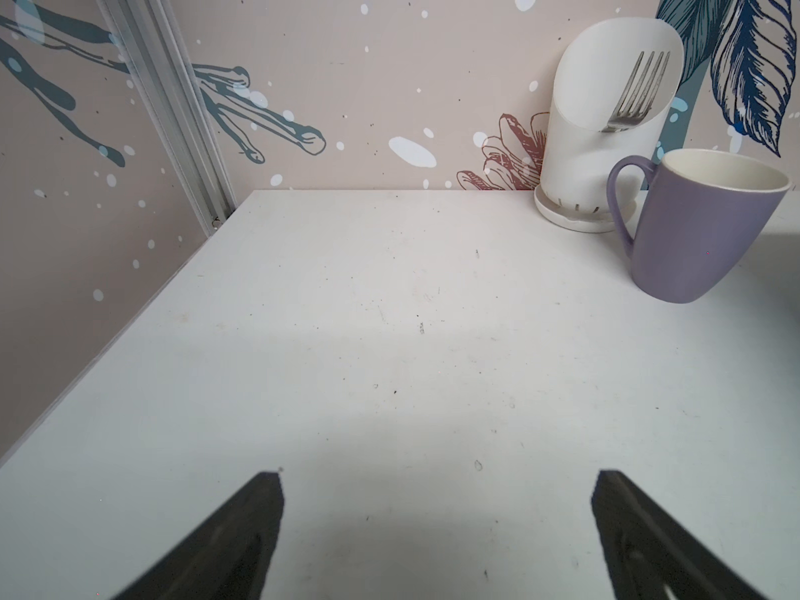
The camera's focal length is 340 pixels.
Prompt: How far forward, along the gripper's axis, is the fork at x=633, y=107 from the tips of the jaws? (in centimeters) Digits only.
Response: 23.6

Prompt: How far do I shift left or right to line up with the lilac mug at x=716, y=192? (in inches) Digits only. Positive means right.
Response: 7.5

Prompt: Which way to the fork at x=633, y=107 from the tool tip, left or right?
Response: right

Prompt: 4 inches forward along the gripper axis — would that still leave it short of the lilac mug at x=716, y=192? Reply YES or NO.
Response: YES

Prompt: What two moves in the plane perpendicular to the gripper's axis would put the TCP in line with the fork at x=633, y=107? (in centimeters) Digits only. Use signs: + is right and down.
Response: 15.2, -9.2

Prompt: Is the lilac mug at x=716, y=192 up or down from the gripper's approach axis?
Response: up

